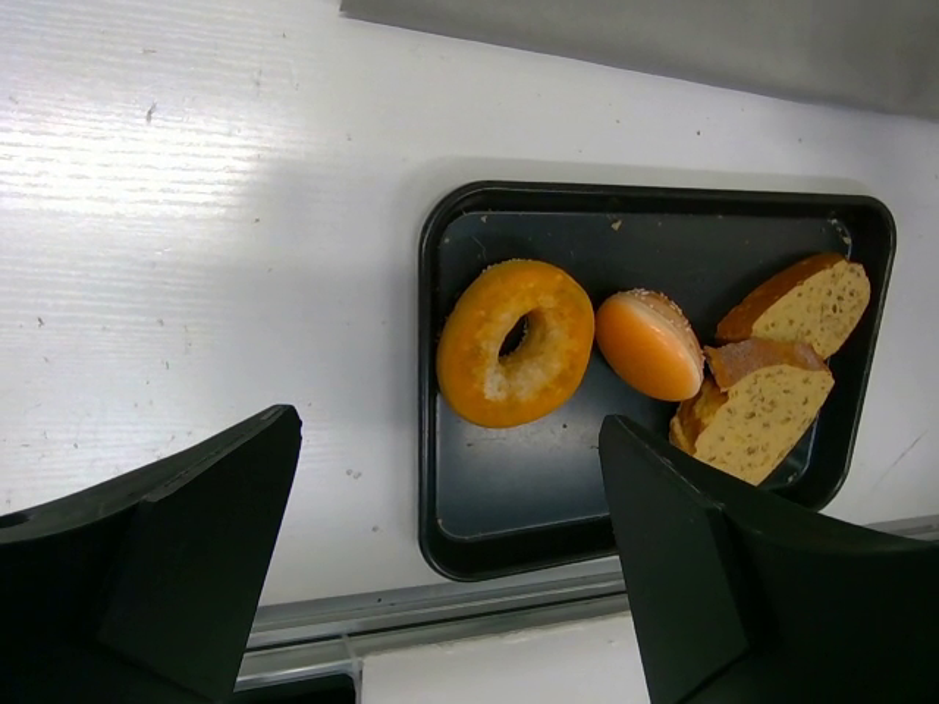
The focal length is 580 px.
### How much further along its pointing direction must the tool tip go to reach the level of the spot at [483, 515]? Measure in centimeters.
7.6

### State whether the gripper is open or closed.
The gripper is open, with a wide gap between its fingers.

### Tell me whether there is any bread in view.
Yes, there is bread in view.

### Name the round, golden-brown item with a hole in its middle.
A bagel or ring doughnut.

